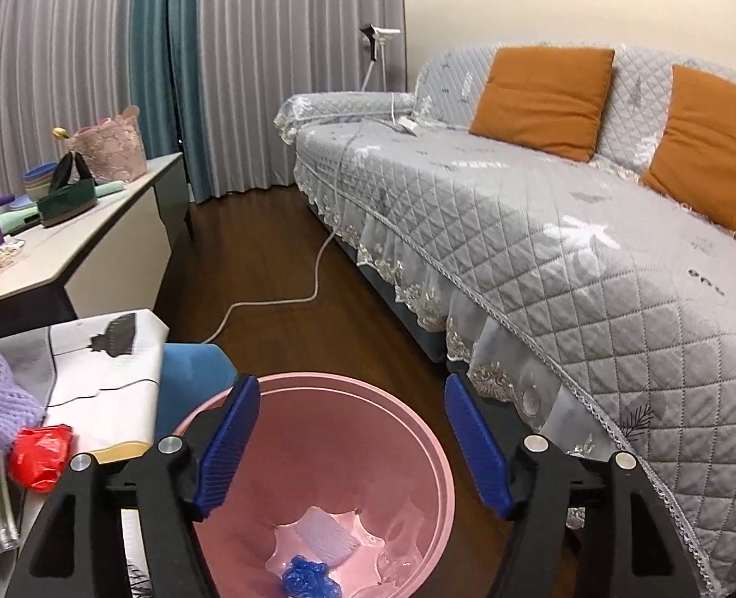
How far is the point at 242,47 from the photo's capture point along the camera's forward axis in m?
1.514

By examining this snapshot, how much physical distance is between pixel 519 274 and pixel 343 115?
1.458 m

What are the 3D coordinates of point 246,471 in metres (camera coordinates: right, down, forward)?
(-0.142, 0.205, 0.340)

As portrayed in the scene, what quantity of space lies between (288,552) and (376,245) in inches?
24.79

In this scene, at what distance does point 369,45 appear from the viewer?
1721 mm

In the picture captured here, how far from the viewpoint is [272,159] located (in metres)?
1.982

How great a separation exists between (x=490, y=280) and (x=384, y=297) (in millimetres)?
426

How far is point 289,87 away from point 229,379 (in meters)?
1.984

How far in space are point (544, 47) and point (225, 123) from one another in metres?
1.794

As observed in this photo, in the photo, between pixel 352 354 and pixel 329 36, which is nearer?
pixel 352 354

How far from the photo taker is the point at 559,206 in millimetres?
353

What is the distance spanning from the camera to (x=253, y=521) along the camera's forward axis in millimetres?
354

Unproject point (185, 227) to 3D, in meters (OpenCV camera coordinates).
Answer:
(-0.918, -0.362, 1.487)

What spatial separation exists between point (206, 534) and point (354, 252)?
2.708ft

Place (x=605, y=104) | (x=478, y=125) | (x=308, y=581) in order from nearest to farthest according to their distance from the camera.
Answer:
(x=308, y=581) → (x=605, y=104) → (x=478, y=125)

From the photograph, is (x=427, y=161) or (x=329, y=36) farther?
(x=329, y=36)

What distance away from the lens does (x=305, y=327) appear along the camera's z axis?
33.59 inches

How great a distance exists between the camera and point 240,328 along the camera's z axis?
84.9 cm

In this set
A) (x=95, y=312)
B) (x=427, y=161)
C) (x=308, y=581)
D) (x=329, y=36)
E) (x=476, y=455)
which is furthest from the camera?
(x=329, y=36)

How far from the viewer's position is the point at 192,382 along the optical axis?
0.368m

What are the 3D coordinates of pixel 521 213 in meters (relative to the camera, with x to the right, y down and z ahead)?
(0.182, -0.099, 0.357)

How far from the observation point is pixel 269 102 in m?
1.770

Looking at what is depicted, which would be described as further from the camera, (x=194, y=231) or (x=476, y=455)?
(x=194, y=231)
